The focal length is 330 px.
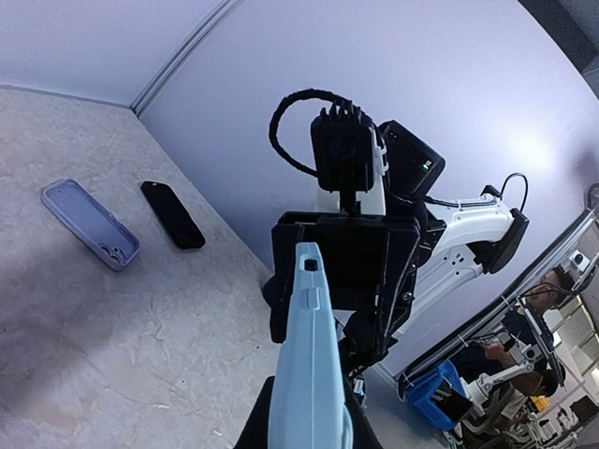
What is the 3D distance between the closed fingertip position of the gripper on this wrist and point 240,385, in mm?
352

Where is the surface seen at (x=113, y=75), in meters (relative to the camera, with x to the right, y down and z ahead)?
(-0.437, -0.351, 0.634)

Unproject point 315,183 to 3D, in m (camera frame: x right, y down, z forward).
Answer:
(0.035, -0.095, 0.757)

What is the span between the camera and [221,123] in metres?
0.777

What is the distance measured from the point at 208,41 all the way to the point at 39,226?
2.158 ft

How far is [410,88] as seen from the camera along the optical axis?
68.0 cm

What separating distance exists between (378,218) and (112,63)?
704 millimetres

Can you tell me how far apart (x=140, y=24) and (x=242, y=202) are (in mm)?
489

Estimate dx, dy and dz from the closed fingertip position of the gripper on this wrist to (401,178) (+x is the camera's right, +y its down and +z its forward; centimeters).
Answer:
(9.3, -9.5, 20.3)

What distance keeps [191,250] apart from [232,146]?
1.095 ft

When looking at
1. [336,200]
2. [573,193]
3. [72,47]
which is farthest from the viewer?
[573,193]

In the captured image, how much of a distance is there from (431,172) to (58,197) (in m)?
0.448

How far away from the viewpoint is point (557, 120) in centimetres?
61.4

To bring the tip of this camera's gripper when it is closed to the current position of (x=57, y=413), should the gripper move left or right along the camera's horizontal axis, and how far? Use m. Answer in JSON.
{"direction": "left", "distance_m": 0.204}

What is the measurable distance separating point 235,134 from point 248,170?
9.7 cm

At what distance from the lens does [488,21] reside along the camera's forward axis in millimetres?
609

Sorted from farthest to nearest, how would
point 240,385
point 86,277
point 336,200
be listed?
point 240,385 > point 86,277 > point 336,200

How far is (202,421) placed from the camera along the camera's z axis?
0.309m

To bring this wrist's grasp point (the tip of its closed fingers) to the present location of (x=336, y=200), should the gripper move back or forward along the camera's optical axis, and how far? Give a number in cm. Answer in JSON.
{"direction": "forward", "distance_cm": 13.8}

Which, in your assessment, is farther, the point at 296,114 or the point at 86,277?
the point at 296,114

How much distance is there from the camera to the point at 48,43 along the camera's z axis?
0.412 meters

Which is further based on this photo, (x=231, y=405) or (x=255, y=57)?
(x=255, y=57)

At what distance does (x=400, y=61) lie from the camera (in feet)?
2.209

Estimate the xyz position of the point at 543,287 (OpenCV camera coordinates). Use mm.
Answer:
(606, 156, 662)

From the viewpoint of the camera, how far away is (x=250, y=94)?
752 mm

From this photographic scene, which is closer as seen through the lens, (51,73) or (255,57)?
(51,73)

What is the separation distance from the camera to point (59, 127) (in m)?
0.447
